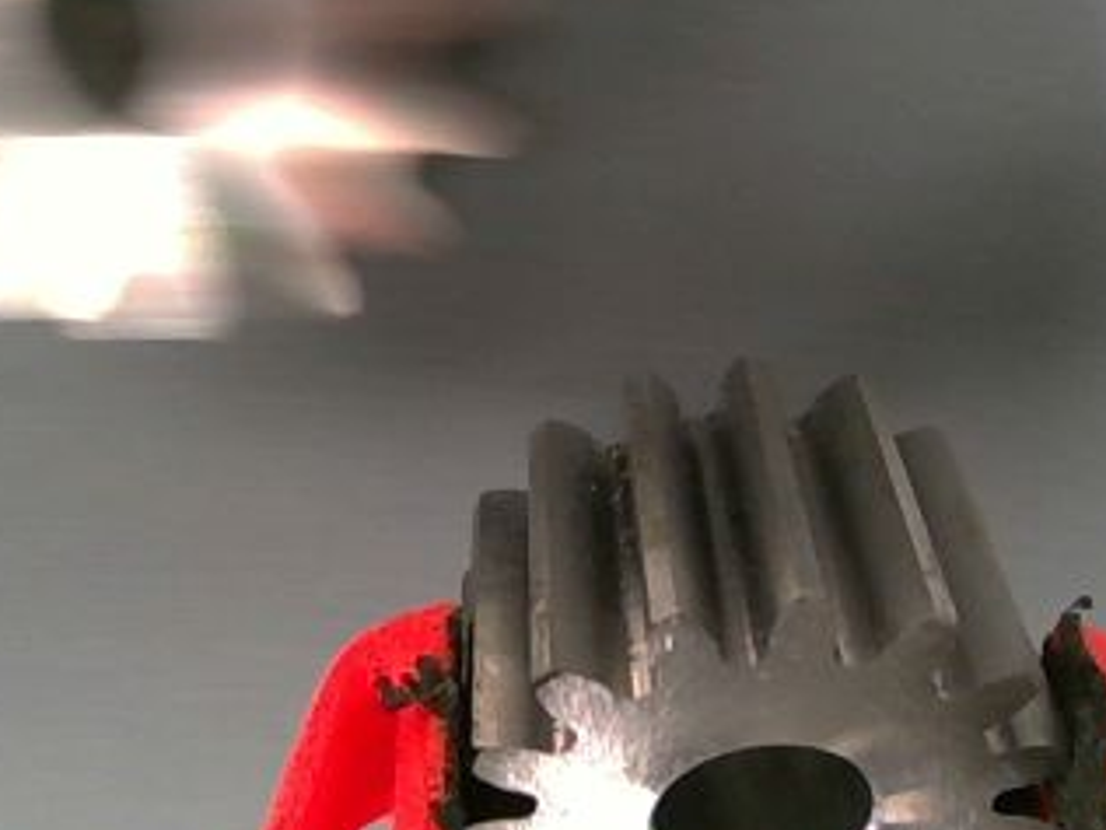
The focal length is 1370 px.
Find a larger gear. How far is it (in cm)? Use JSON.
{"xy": [768, 705], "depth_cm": 8.4}
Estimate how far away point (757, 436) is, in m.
0.09
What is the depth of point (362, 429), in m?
0.15
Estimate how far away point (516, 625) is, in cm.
8.9
